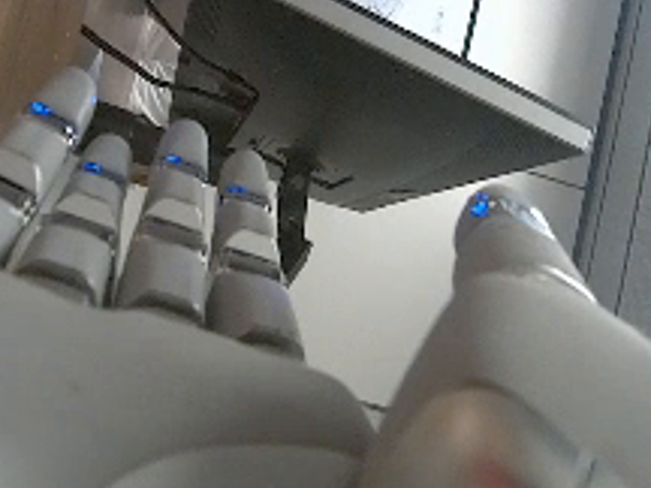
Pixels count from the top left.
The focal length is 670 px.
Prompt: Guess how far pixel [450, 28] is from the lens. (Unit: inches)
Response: 85.8 in

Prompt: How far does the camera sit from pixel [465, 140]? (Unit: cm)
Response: 64.6 cm

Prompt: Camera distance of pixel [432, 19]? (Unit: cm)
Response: 216.6 cm

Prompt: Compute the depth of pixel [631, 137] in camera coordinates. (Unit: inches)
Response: 92.7 in

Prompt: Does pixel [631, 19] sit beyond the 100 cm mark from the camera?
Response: yes

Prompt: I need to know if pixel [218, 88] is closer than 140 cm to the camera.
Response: yes

